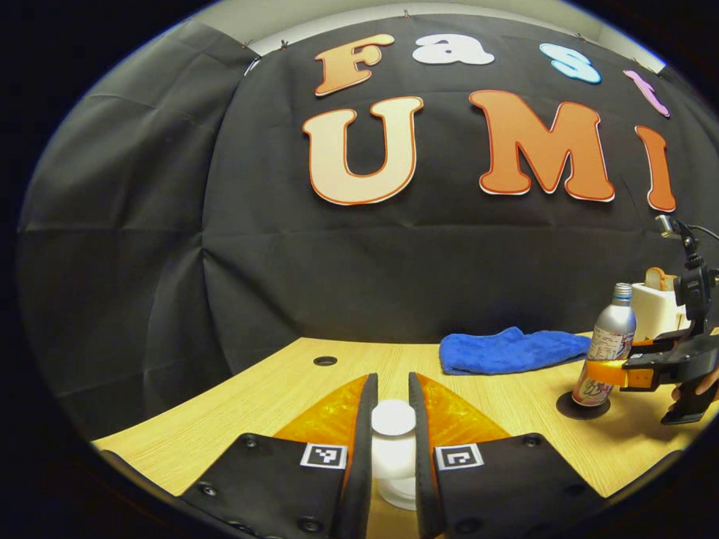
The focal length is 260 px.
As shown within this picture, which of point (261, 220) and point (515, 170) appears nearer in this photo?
point (515, 170)

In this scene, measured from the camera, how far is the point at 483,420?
0.262 ft

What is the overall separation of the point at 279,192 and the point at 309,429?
2.163ft

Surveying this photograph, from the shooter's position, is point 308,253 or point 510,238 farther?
point 308,253

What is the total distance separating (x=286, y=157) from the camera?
0.62m

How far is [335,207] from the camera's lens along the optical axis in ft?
1.98

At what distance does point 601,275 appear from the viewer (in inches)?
16.14

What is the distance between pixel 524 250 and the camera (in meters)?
0.48

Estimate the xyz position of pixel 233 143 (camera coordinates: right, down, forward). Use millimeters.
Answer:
(-406, -439, 625)

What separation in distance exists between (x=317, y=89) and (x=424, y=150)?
41.9 cm

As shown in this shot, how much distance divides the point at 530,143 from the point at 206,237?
89.7 centimetres

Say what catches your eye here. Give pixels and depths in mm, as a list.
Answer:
- white lid (394, 418): 93 mm

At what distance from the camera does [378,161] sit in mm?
555

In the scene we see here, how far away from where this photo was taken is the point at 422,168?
522mm

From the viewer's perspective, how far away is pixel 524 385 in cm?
32.5

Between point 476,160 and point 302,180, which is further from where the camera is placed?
point 302,180

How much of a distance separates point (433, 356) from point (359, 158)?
564 millimetres

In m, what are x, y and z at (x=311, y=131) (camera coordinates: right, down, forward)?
(-0.143, -0.429, 0.591)
